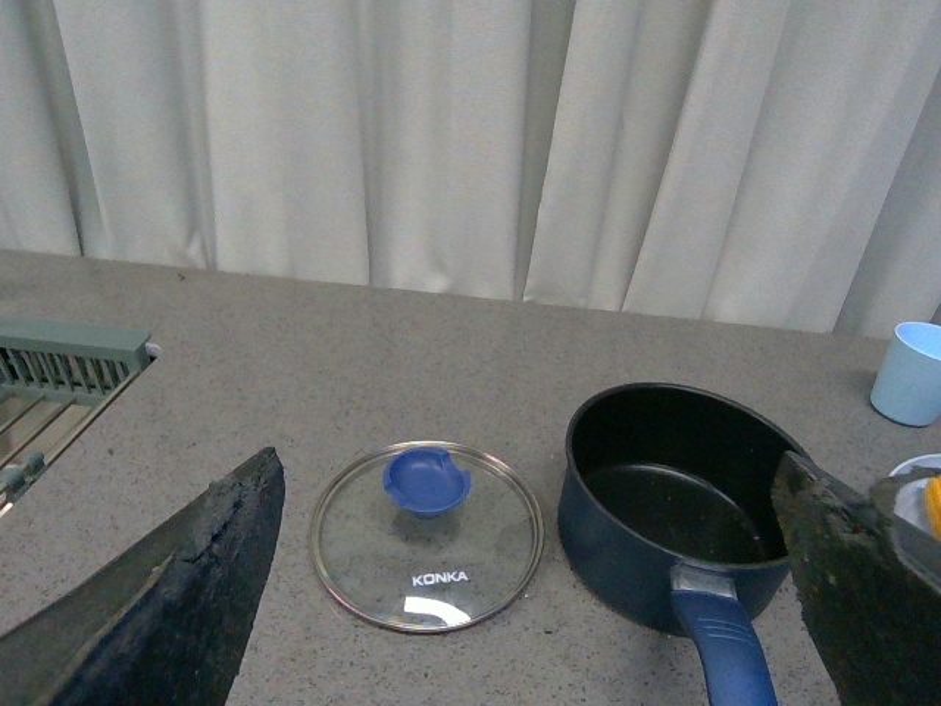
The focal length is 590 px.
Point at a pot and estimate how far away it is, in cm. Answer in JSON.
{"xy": [649, 552], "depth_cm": 32.5}
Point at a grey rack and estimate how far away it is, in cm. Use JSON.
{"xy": [66, 366], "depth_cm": 62.3}
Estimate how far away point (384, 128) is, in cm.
64.4
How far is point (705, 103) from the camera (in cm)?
57.9
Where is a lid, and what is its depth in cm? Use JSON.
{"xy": [428, 537], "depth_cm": 42.0}
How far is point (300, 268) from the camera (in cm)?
74.0
